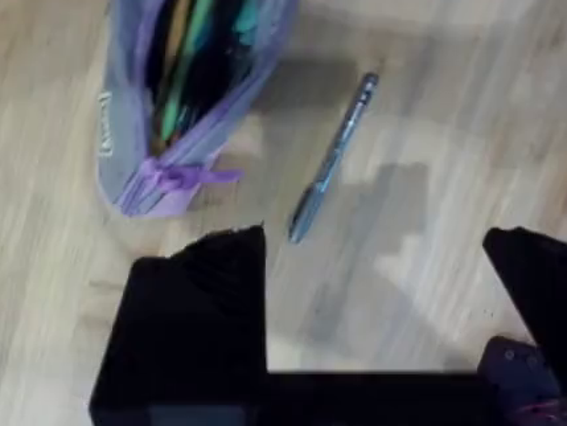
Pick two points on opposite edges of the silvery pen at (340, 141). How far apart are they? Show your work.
Actual span ≈ 14.4 cm
Endpoints: (291, 241), (374, 74)
Apparent span = √((374 − 291)² + (241 − 74)²) = 186 px
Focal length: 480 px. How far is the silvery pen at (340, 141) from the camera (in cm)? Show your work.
Depth = focal length × actual span ÷ apparent span = 480 × 14.4 ÷ 186 = 37.2 cm
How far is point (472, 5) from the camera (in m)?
0.373
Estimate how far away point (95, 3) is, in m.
0.358
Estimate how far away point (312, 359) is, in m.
0.405
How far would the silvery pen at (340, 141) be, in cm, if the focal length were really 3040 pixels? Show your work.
Depth = focal length × actual span ÷ apparent span = 3040 × 14.4 ÷ 186 = 235.4 cm
